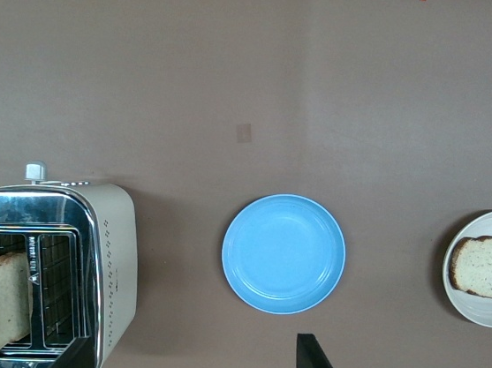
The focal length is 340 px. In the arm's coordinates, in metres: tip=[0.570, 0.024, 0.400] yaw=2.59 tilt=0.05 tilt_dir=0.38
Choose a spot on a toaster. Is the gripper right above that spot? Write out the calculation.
Toaster: pixel (73, 228)
Going straight down, the gripper lands at: (221, 219)
Gap right in the picture ~ -0.162 m
Gap up in the picture ~ 0.020 m (as if seen from straight overhead; perspective puts the point's pixel below the landing spot)
Picture right, in the arm's axes = (cos(yaw), sin(yaw)) = (cos(2.59), sin(2.59)) = (-0.852, 0.524)
Picture up, in the arm's axes = (-sin(yaw), cos(yaw)) = (-0.524, -0.852)
Move = gap right * picture right + gap up * picture up = -0.162 * (-0.852, 0.524) + 0.020 * (-0.524, -0.852) = (0.128, -0.102) m
Target = tip + move = (0.570, 0.024) + (0.128, -0.102) = (0.698, -0.078) m
Distance to move = sqrt(0.128**2 + (-0.102)**2) = 0.164 m
Lined up (within 0.02 m)? 0.164 >= 0.02, so no
